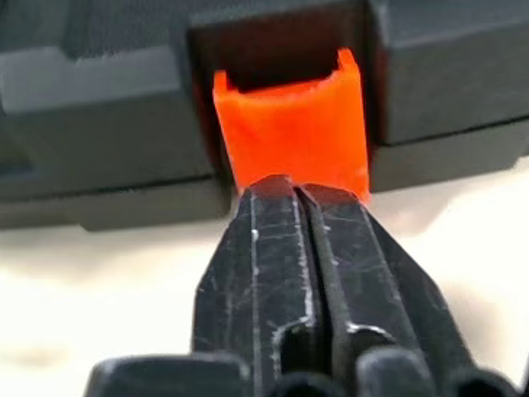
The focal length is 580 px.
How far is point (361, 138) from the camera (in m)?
0.115
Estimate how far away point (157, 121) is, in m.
0.117
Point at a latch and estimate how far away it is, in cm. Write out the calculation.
Location: (291, 128)
Edge pixels: (224, 139), (364, 124)
Apparent span = √((364 − 224)² + (139 − 124)²) = 141 px
Actual span ≈ 2.8 cm
Depth = focal length × actual span / apparent span = 580 × 2.8 / 141 = 11.5 cm
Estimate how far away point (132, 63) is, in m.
0.111
